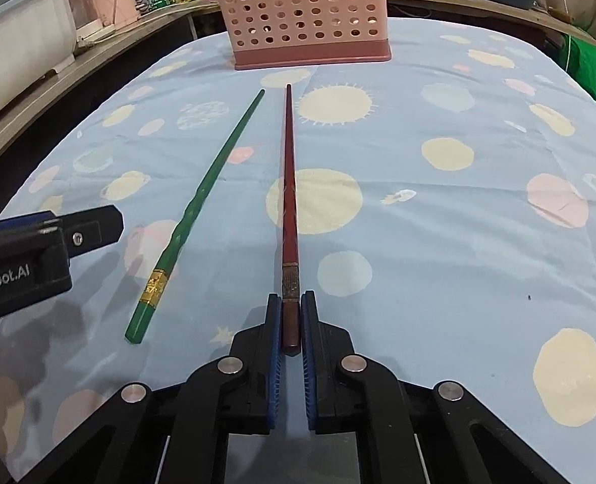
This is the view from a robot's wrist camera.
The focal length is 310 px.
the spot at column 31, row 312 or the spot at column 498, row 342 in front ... the spot at column 498, row 342
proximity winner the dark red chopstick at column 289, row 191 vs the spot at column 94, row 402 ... the spot at column 94, row 402
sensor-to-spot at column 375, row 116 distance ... 215mm
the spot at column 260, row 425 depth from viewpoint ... 63mm
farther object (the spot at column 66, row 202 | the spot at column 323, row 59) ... the spot at column 323, row 59
